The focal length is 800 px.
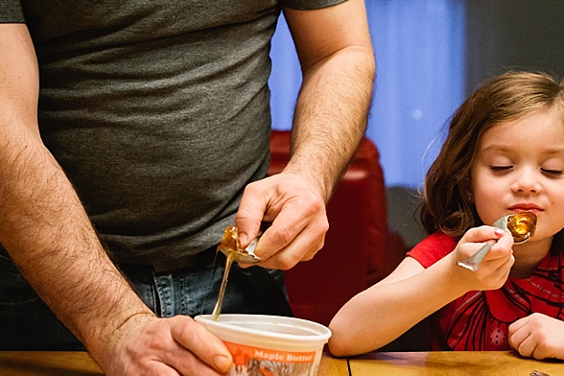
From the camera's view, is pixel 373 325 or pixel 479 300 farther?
pixel 479 300

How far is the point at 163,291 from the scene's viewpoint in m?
1.25

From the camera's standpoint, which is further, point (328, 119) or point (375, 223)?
point (375, 223)

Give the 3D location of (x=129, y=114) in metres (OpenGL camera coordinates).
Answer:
(-0.22, 0.11, -1.20)

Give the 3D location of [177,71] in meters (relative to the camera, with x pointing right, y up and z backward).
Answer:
(-0.15, 0.17, -1.21)

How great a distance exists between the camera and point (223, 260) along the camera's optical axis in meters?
1.30

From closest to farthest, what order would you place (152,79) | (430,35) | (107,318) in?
(107,318) < (152,79) < (430,35)

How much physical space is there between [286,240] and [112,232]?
428mm

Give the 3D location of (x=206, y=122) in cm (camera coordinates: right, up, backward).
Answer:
(-11, 10, -123)

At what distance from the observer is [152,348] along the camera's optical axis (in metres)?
0.87

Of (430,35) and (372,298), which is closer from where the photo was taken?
(372,298)

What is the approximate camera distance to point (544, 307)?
1326mm

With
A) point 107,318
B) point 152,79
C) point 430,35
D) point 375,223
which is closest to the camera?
point 107,318

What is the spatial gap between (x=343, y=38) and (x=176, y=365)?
0.71 metres

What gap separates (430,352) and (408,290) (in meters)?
0.09

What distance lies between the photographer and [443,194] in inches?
55.9

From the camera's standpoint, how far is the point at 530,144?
4.19 feet

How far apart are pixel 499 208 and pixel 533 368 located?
0.34 metres

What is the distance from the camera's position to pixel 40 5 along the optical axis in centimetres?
115

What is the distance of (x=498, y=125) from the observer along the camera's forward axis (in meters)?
1.32

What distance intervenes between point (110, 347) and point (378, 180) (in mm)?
2096

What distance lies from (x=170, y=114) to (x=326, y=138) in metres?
0.23

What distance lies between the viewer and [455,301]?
1340 mm
